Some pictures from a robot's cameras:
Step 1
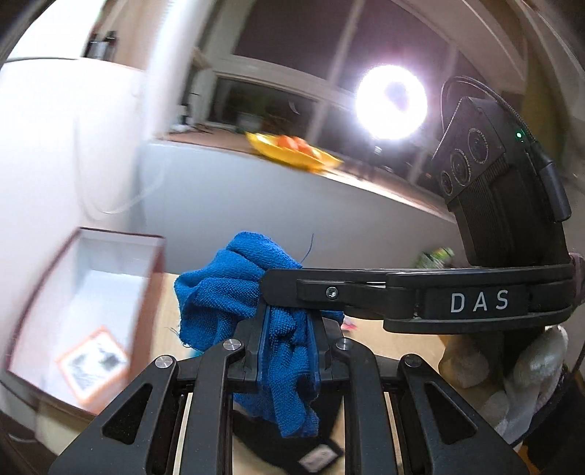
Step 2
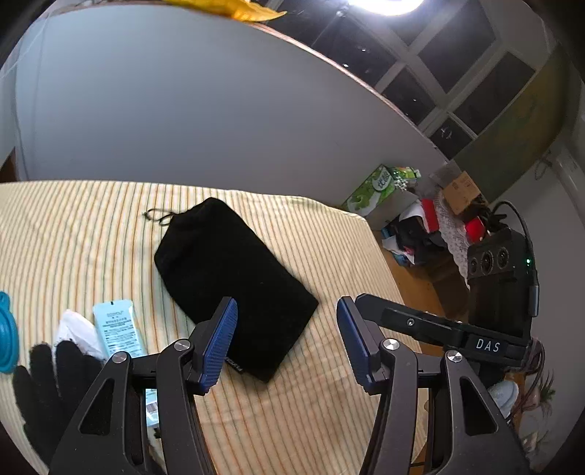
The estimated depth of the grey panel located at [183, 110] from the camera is 14.6 in.
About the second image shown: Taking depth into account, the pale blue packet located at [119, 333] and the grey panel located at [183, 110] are 17.1 in apart.
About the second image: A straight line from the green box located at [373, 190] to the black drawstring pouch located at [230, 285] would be 28.1 in long.
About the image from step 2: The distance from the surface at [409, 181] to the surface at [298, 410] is 29.6 in.
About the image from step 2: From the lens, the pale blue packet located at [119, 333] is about 4.8 in away.
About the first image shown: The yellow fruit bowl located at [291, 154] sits 22.0 in from the camera.
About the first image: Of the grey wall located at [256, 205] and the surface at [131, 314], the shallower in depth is the surface at [131, 314].
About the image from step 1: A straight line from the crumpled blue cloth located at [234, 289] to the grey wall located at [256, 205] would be 21.5 in long.
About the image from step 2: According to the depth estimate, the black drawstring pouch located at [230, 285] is 7.0 in from the camera.
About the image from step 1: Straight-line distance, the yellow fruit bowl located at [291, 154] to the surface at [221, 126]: 30.8 in.
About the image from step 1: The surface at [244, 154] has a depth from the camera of 22.8 in.
